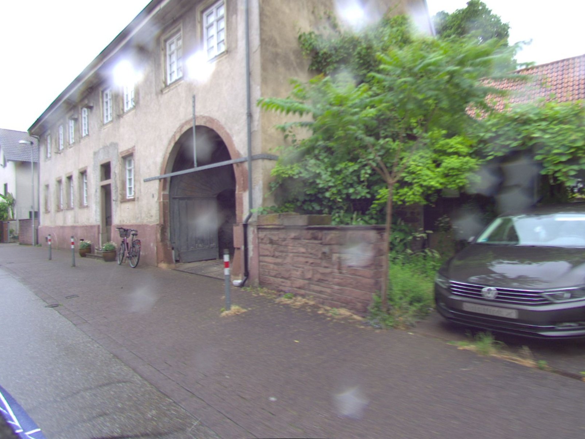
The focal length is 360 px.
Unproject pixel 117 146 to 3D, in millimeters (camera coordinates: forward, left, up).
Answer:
(12856, 6179, 2491)

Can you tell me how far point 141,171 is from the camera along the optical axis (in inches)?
449

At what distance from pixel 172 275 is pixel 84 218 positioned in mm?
8817

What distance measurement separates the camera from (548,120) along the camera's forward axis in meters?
6.35

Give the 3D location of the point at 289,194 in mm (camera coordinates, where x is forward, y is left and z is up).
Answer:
(7735, 56, 506)

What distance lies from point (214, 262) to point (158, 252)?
1.62 m

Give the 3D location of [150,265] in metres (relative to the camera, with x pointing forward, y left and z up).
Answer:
(10.91, 4.26, -1.33)

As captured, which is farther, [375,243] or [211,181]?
[211,181]

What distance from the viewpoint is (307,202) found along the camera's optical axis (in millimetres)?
8178

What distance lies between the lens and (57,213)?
62.5 ft

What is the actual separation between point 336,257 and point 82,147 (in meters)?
14.9

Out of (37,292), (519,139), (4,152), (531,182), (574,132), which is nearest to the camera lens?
(574,132)

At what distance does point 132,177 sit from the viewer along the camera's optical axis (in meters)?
12.5

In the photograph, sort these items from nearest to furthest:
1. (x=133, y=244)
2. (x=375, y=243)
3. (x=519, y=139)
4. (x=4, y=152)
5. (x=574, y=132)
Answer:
(x=375, y=243) < (x=574, y=132) < (x=519, y=139) < (x=133, y=244) < (x=4, y=152)

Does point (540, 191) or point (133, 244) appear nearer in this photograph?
point (540, 191)

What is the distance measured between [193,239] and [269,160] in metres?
4.61

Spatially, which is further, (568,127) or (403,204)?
(403,204)

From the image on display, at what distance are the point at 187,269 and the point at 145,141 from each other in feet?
13.4

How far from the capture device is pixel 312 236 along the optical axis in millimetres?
5928

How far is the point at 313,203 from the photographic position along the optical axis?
769 centimetres

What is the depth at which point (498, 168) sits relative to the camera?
8.51 m

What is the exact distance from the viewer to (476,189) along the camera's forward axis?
8.46m

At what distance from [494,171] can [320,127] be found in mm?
6012
